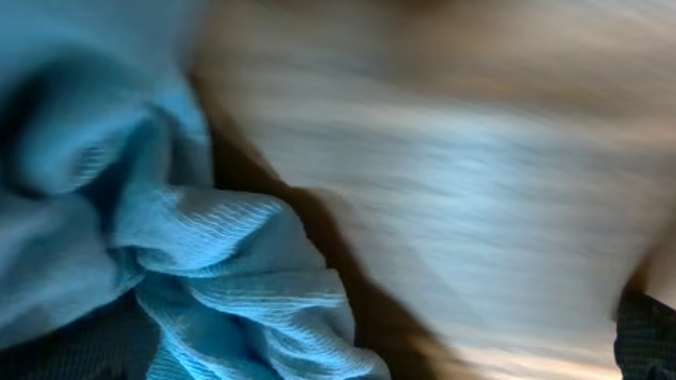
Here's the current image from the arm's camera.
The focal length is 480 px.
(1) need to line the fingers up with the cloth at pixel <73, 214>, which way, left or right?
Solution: left
